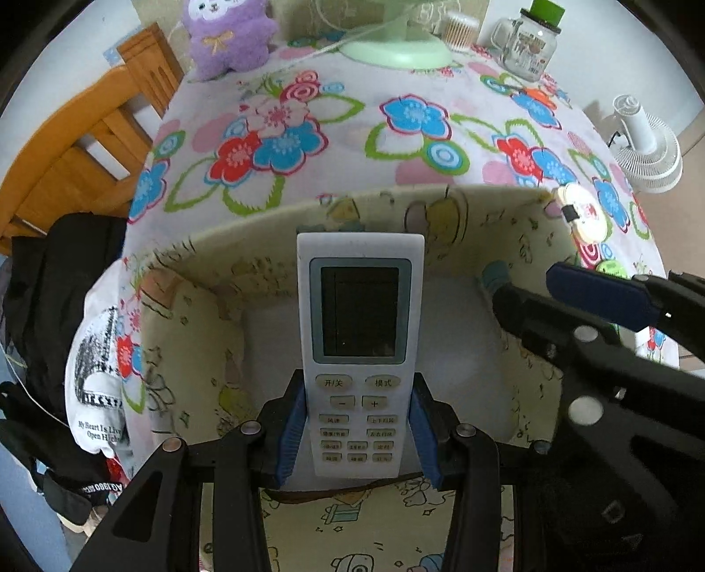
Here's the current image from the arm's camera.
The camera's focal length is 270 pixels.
Query: Tell me the width of the white remote in the real world.
Result: 42 millimetres
Query: What's the depth of the white remote in this frame?
Result: 91 millimetres
